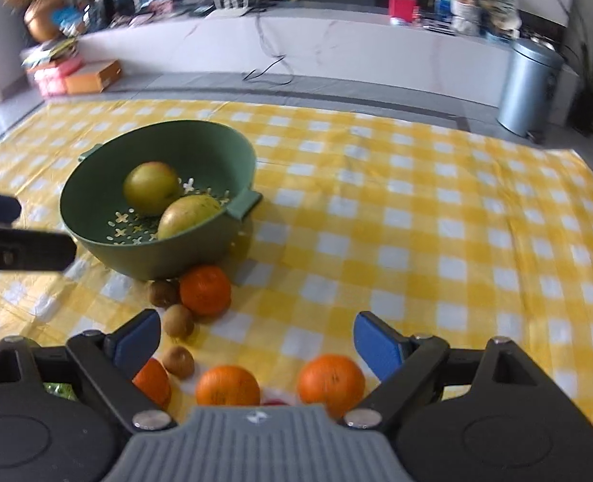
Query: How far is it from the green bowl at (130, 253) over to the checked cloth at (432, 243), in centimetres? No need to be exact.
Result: 29 centimetres.
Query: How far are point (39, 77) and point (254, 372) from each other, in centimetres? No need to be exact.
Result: 240 centimetres.
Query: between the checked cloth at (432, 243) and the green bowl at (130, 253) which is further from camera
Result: The checked cloth.
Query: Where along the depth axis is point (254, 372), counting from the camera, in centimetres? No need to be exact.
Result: 27 centimetres.
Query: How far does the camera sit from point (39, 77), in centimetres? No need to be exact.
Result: 167 centimetres.
